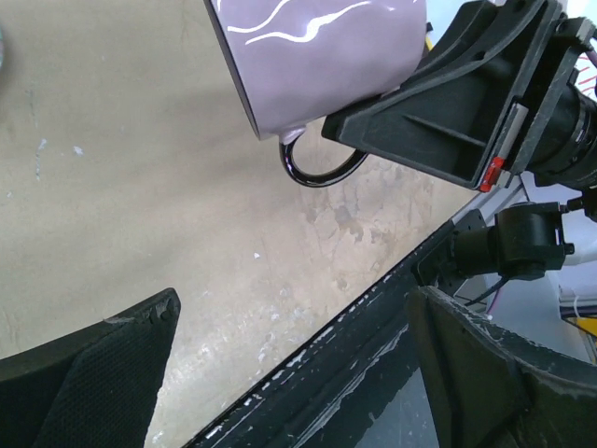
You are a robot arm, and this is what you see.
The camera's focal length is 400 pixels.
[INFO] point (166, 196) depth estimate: 0.334 m.
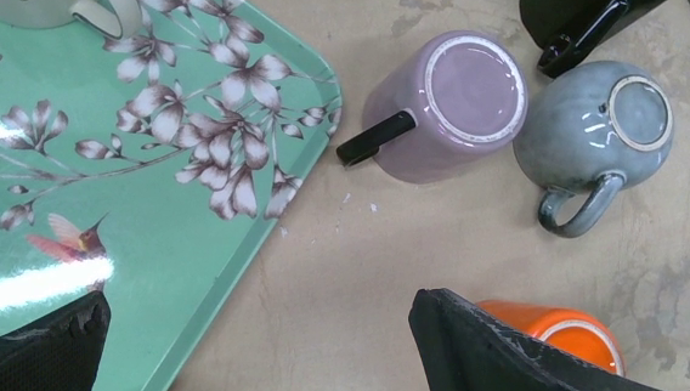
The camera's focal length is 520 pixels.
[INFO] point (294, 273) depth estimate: 0.369 m.
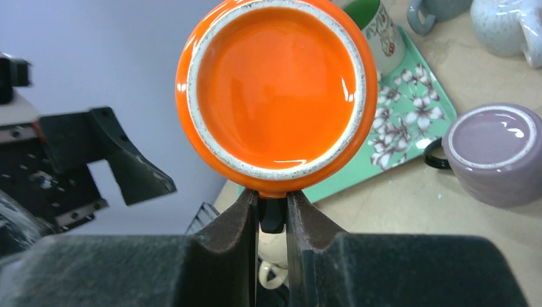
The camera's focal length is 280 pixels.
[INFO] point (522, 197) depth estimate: 0.282 m.
